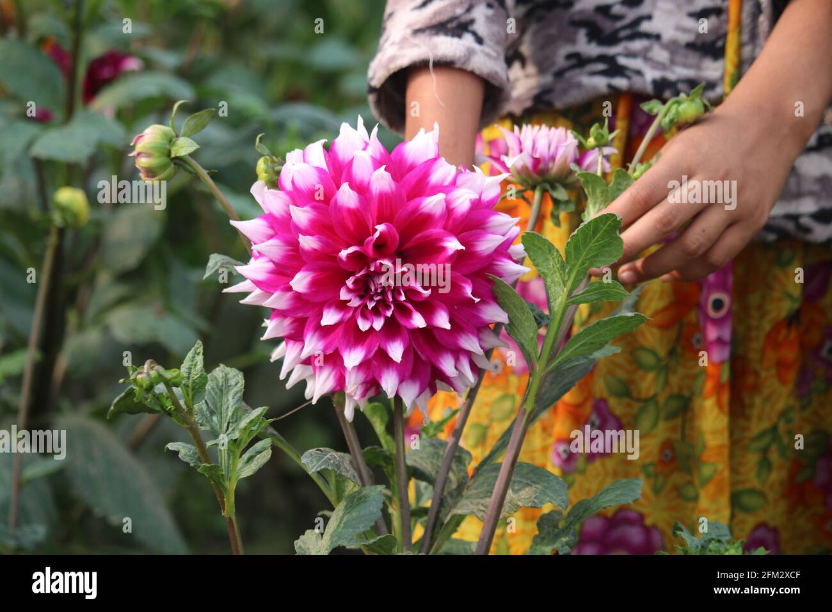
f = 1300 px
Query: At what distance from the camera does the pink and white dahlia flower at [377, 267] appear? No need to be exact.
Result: 76 cm, roughly.
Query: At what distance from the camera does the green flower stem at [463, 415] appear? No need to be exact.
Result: 83 cm, roughly.
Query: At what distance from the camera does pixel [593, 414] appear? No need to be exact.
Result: 117 cm, roughly.
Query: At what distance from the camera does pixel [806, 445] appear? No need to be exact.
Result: 124 cm, roughly.
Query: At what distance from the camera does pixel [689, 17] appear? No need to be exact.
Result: 110 cm, roughly.
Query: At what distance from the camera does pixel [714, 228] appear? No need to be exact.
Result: 92 cm, roughly.
